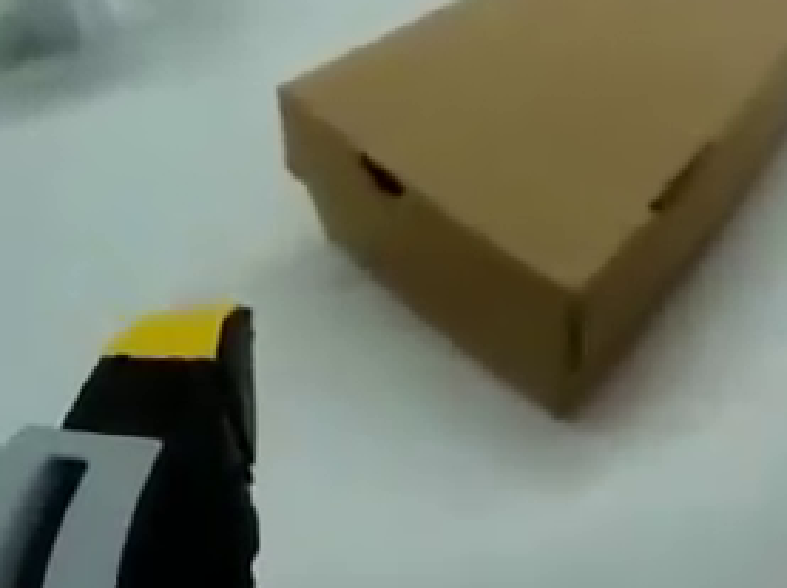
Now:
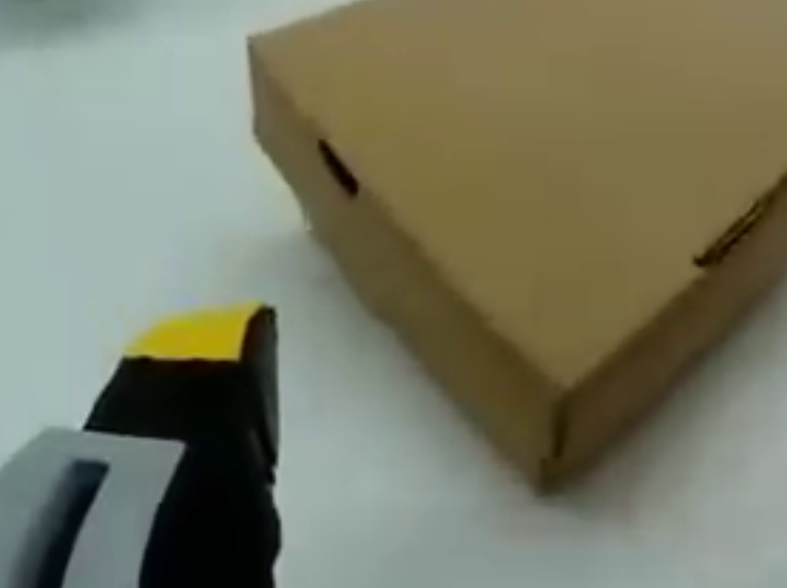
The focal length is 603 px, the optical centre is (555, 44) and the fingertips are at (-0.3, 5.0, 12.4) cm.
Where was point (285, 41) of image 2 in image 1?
[317, 86]
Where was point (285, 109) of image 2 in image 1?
[328, 141]
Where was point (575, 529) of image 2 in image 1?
[590, 443]
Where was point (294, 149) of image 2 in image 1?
[325, 172]
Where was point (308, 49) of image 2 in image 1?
[339, 91]
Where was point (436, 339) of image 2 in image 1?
[461, 302]
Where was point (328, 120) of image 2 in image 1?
[364, 141]
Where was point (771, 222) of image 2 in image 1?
[702, 179]
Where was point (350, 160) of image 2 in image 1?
[392, 167]
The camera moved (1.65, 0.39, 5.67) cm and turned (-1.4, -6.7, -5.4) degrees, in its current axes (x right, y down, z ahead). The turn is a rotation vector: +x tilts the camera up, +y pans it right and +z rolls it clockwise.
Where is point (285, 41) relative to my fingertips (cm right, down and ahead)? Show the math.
Same point in image 1: (317, 86)
Lens distortion: significant, but it mostly cancels in the depth
Corrected for the turn = (317, 86) rotated by (1.4, 6.7, 5.4) degrees = (393, 51)
Shift in x = 393 - 285 = 108 px
Pixels from centre = 393 - 555 = -162 px
Depth = (focal length · move right - pixels from centre · move ahead) / shift = (603 · 1.65 - (-162) · 5.67) / 108 = (994.95 - (-918.54)) / 108 = 1913.49 / 108 = 17.7 cm
Right of the camera ≈ -8.5 cm
Down from the camera ≈ -0.1 cm
From the fingertips = (right, down, depth) - fingertips = (-8.5, -0.1, 17.7) - (-0.3, 5.0, 12.4) = (-8.2, -5.1, 5.3) cm
If I closed now, would that point be between the fingertips? no
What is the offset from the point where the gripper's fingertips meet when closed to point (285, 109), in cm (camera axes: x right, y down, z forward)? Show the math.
Same point in image 1: (328, 141)
Lens distortion: significant, but it mostly cancels in the depth
Corrected for the turn = (328, 141) rotated by (1.4, 6.7, 5.4) degrees = (399, 105)
Shift in x = 399 - 285 = 114 px
Pixels from centre = 399 - 555 = -156 px
Depth = (focal length · move right - pixels from centre · move ahead) / shift = (603 · 1.65 - (-156) · 5.67) / 114 = (994.95 - (-884.52)) / 114 = 1879.47 / 114 = 16.5 cm
Right of the camera ≈ -8.0 cm
Down from the camera ≈ 1.9 cm
From the fingertips = (right, down, depth) - fingertips = (-8.0, 1.9, 16.5) - (-0.3, 5.0, 12.4) = (-7.7, -3.1, 4.1) cm
If I closed now, would that point be between the fingertips? no
